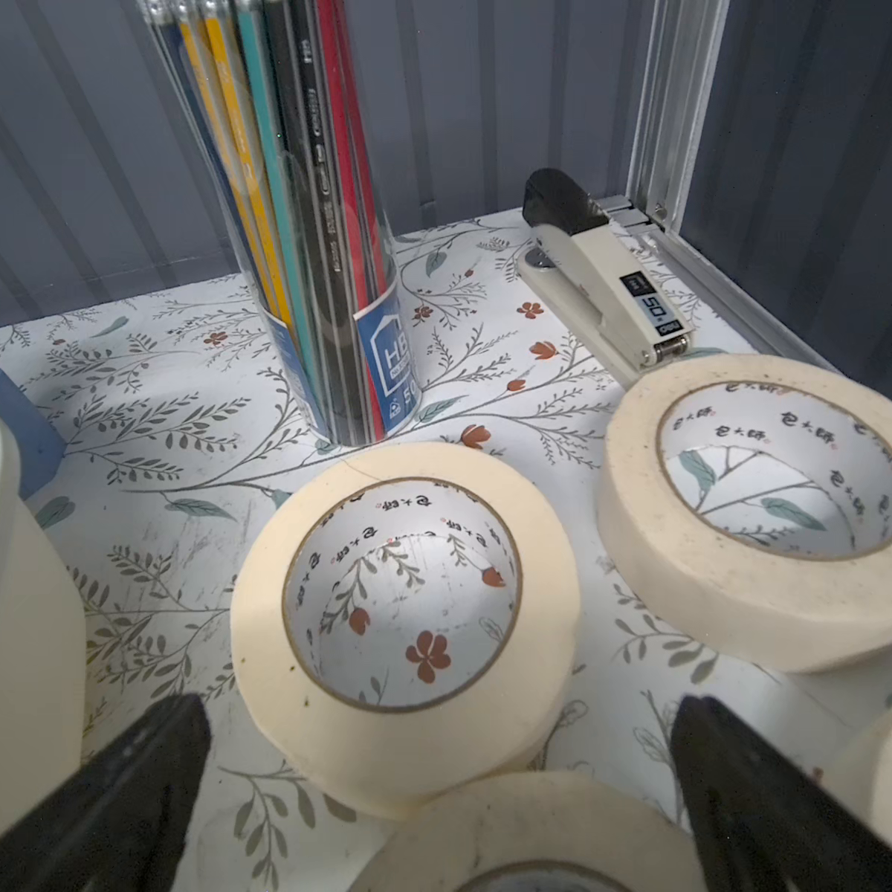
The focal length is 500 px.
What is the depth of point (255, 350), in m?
0.336
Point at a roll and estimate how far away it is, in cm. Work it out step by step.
Position in the image: (790, 512)
Edge pixels: (716, 648), (849, 381)
Size in the image = sqrt((849 - 716)**2 + (648 - 381)**2) = 298 px
Real size ~ 11.7 cm
Distance from the camera = focal length * real size / size in the image = 500 * 11.7 / 298 = 19.6 cm
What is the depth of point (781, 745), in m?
0.158
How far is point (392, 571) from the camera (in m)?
0.215
